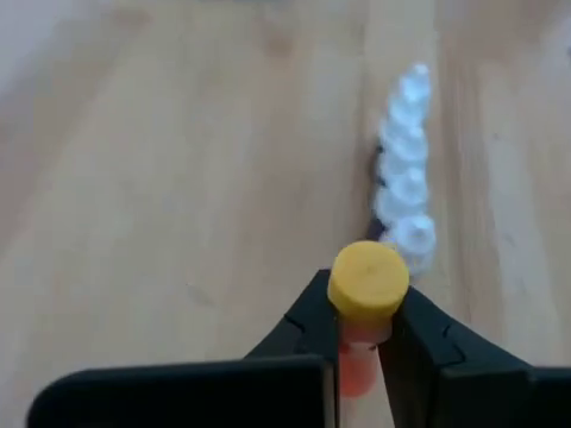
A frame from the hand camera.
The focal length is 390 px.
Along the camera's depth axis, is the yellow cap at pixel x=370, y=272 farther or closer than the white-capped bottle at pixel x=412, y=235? closer
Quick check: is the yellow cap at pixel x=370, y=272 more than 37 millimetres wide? no
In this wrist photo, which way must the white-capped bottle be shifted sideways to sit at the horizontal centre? left
